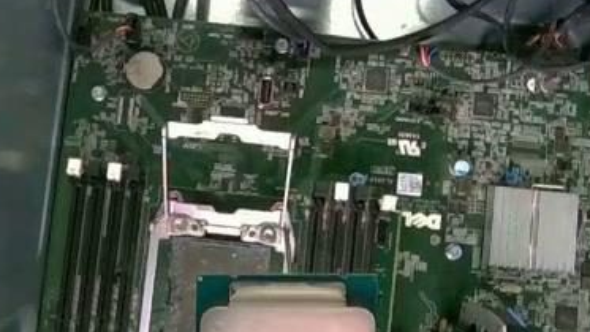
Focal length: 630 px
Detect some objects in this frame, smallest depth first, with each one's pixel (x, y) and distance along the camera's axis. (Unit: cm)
- black RAM slot: [369, 214], 32.1 cm
- black RAM slot: [345, 234], 32.3 cm
- black RAM slot: [313, 231], 32.4 cm

